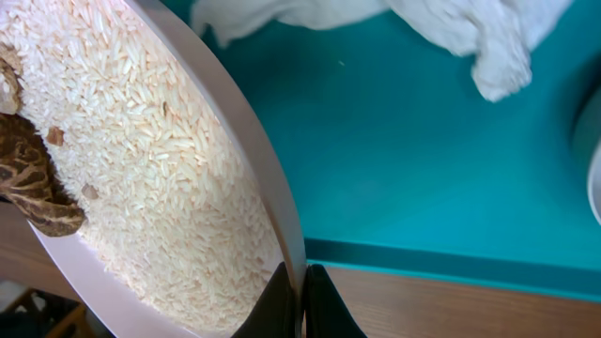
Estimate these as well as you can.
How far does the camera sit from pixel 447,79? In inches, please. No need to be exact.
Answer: Approximately 7 inches
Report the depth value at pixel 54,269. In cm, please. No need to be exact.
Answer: Approximately 42 centimeters
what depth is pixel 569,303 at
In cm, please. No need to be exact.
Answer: Approximately 23 centimeters
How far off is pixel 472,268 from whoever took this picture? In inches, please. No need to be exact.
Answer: Approximately 9 inches
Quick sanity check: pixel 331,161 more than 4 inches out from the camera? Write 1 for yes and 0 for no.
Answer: 1
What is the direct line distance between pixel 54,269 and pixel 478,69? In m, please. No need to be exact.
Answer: Approximately 0.54 meters
